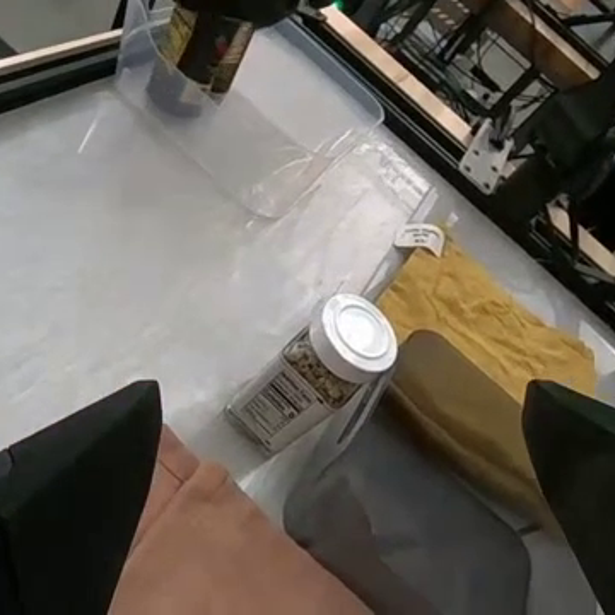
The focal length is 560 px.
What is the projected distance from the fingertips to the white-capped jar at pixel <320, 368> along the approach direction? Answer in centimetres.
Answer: About 15.0 centimetres along the axis.
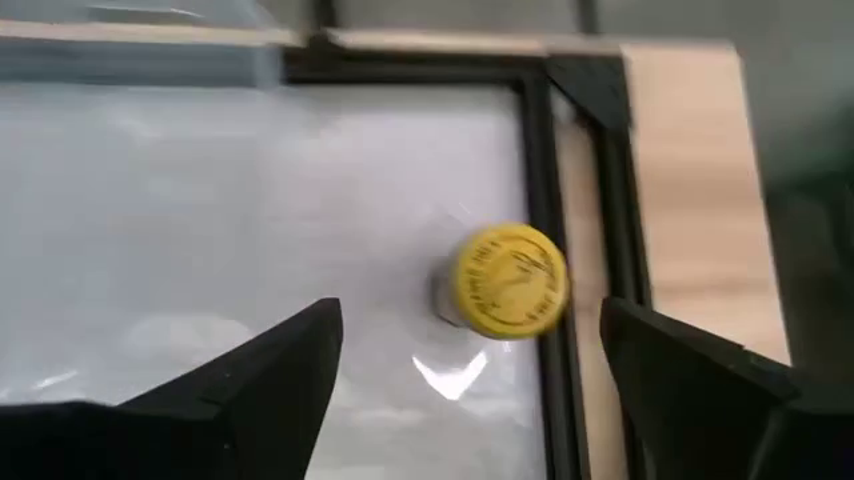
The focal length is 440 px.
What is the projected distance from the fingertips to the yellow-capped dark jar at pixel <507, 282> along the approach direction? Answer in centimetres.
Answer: About 6.3 centimetres along the axis.
